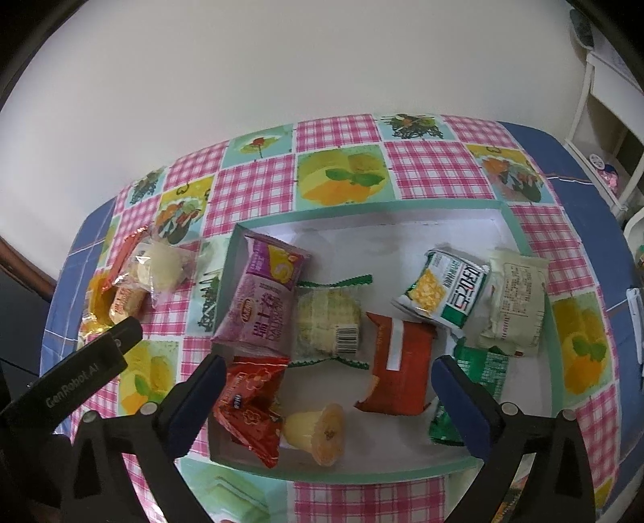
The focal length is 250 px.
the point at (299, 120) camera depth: 34.1 cm
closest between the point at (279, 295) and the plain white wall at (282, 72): the point at (279, 295)
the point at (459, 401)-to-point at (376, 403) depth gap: 7.6 cm
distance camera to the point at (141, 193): 35.4 cm
